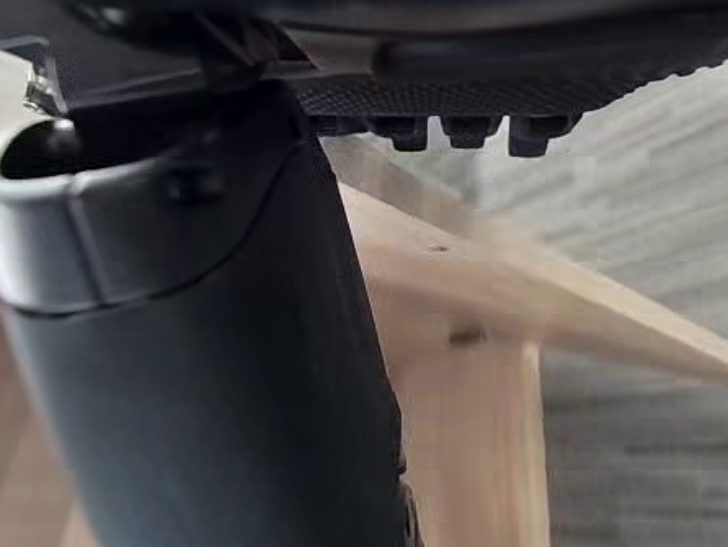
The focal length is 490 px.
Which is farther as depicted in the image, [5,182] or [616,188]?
[616,188]

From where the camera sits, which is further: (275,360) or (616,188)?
(616,188)

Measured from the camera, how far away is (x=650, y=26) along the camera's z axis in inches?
1.84

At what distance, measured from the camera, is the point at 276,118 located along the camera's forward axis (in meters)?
0.055

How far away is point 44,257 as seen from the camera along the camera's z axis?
1.78 inches

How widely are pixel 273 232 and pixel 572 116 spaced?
80mm

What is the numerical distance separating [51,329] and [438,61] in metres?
0.047

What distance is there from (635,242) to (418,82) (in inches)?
35.32

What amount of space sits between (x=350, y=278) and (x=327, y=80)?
2.7cm

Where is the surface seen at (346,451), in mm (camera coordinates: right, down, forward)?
(-2, 21, 61)

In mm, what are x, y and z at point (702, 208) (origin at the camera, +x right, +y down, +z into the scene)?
(545, -104, 753)

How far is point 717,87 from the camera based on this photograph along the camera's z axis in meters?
0.788

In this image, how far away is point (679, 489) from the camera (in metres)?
0.676

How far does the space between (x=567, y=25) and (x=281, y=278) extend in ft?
0.128

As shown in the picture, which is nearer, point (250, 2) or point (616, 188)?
point (250, 2)

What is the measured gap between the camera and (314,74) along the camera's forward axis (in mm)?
62

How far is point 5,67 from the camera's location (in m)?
0.203

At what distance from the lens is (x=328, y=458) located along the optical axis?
2.32 inches

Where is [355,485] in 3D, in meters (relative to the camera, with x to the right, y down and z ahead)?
(-0.001, 0.026, 0.062)

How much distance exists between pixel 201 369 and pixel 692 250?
2.899ft

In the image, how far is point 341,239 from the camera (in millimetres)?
64
